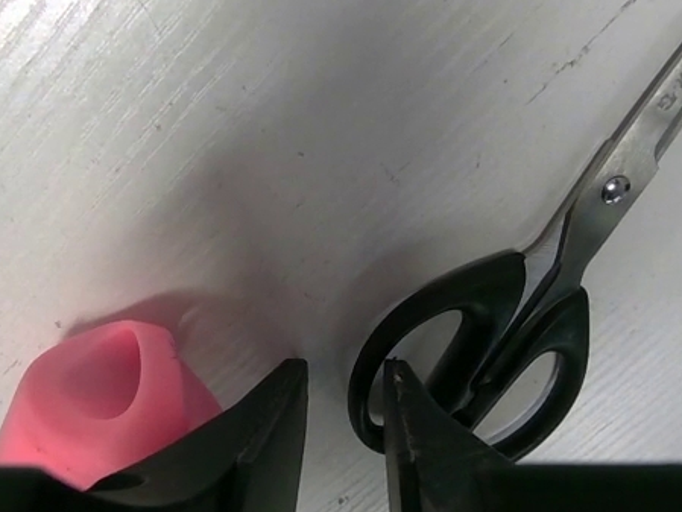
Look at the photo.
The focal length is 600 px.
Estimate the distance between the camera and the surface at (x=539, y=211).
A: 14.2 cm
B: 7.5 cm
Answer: A: 14.2 cm
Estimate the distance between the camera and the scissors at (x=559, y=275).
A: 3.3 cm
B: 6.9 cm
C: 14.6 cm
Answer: C: 14.6 cm
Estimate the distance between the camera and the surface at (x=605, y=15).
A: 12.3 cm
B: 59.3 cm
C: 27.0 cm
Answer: A: 12.3 cm
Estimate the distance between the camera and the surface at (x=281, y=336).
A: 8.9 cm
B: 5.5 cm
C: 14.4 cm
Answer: C: 14.4 cm
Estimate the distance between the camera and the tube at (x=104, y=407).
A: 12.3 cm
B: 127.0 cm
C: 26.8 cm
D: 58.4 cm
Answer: A: 12.3 cm
